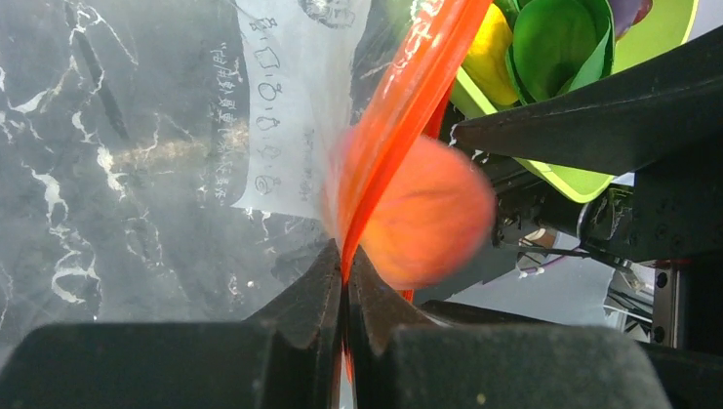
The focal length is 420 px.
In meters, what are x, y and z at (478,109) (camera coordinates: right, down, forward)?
(0.088, -0.071, 0.319)

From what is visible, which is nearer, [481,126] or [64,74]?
[481,126]

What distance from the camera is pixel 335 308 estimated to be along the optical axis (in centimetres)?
8.9

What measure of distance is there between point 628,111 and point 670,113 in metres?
0.012

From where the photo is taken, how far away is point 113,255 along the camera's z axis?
10.77 inches

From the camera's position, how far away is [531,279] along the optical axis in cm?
59.9

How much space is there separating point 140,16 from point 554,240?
1.800ft

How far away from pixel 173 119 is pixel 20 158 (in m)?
0.086

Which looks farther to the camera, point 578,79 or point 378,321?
point 578,79

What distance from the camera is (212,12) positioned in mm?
263

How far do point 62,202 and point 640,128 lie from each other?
295 mm

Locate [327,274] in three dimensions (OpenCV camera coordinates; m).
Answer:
(-0.009, 0.018, 0.108)

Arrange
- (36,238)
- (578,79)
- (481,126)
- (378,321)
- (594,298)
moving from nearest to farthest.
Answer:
(378,321) → (481,126) → (36,238) → (578,79) → (594,298)

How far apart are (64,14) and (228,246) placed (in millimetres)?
178

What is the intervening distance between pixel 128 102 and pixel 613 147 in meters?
0.258

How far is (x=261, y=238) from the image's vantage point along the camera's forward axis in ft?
1.092

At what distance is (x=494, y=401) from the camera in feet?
0.099

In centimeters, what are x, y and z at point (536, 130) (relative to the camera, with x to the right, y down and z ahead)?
(6.5, -2.7, 15.7)

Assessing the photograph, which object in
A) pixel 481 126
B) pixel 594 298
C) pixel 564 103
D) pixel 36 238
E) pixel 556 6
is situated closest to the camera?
pixel 564 103

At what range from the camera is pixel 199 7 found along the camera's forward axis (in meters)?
0.258

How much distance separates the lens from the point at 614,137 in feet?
0.492

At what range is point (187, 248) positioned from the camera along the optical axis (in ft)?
0.988

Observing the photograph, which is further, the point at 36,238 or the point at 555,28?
the point at 555,28
